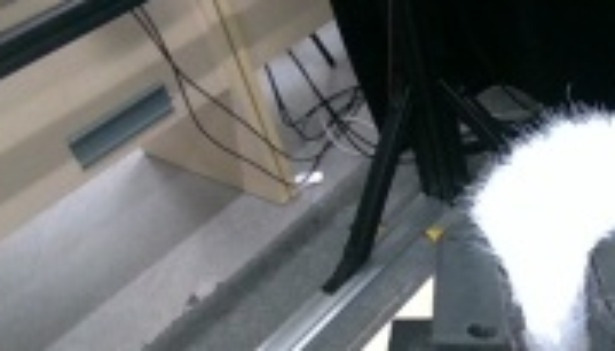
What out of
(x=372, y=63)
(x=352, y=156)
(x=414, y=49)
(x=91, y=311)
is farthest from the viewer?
(x=352, y=156)

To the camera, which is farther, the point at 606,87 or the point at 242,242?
the point at 242,242

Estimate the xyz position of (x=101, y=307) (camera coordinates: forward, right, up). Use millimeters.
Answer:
(1659, -423, -282)

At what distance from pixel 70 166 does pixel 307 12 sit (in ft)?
2.063

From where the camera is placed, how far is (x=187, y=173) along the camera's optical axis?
6.581 ft

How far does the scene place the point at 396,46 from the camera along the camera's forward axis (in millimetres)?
1399

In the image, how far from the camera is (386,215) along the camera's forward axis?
64.45 inches

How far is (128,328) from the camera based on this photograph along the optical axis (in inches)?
62.23

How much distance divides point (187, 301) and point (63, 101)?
46.6 cm

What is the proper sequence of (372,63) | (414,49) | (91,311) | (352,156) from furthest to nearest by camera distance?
(352,156) → (91,311) → (372,63) → (414,49)

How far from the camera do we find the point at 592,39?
1424 millimetres

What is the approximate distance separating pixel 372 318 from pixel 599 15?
0.724m

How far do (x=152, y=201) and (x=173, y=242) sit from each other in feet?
0.670

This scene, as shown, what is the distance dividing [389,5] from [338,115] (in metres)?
0.696

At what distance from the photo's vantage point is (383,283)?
1.478 metres

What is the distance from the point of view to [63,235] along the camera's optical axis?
1931 mm

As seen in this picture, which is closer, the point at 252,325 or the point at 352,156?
the point at 252,325

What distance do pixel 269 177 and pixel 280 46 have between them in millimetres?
295

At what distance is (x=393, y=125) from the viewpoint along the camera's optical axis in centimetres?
148.1

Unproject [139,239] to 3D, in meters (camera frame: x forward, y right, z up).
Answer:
(1.826, -0.378, -0.151)

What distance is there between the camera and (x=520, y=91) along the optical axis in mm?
1671

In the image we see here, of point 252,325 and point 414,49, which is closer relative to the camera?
point 414,49

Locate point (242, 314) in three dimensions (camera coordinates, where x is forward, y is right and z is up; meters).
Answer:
(1.524, -0.124, -0.280)
